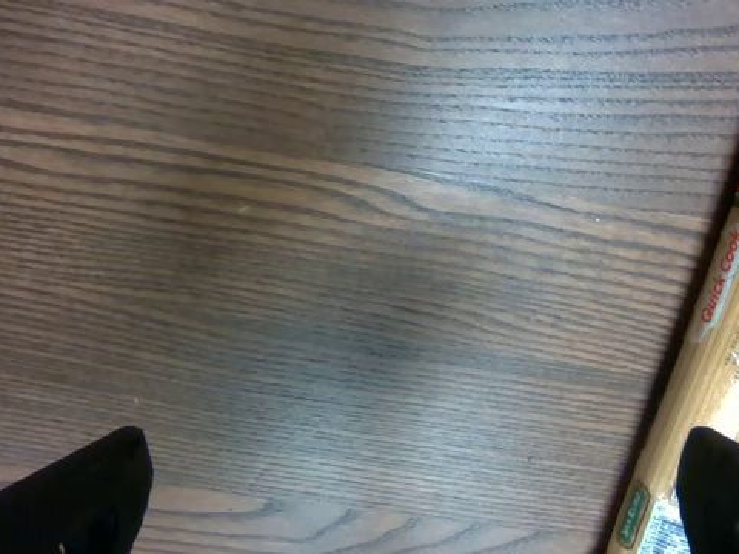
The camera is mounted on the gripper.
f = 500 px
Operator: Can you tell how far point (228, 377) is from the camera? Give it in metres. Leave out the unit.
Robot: 0.228
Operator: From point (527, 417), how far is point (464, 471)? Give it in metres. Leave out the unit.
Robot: 0.040
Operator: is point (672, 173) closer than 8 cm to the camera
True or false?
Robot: False.
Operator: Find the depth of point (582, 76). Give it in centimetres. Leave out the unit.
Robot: 18.7
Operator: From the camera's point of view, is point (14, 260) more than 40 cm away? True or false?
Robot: False.
